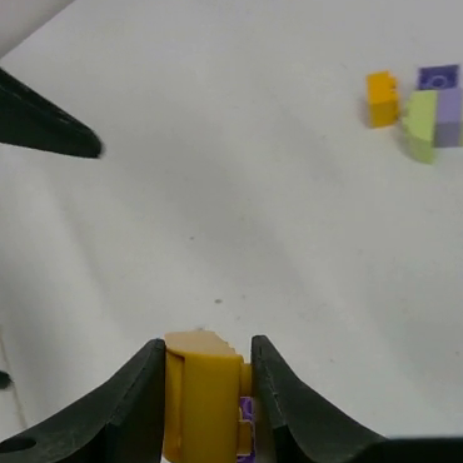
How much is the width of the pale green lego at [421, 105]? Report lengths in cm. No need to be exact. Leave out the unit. 2
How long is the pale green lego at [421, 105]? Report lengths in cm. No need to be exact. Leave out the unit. 5
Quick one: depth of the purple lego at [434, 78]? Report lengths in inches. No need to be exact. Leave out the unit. 16
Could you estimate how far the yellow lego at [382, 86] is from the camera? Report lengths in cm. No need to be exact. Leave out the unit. 40
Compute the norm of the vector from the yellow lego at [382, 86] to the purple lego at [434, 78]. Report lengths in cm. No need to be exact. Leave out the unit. 4
